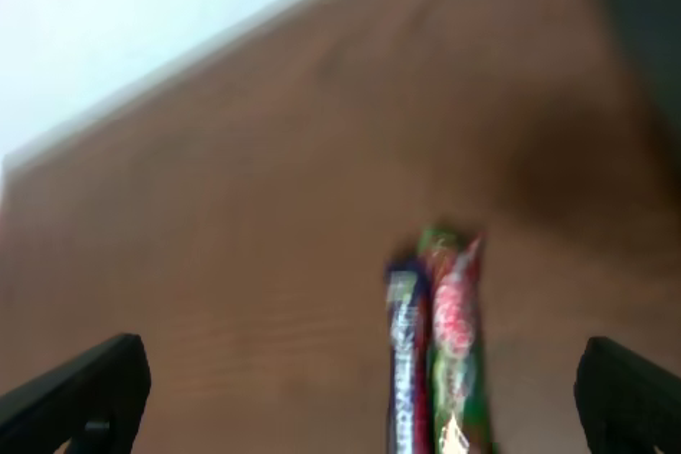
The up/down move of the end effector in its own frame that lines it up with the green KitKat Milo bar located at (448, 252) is 0.08 meters down.
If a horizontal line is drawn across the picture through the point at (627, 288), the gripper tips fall below it.
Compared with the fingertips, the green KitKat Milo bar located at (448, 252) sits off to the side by 0.06 meters right.
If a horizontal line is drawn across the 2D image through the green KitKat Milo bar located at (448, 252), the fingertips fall below it.
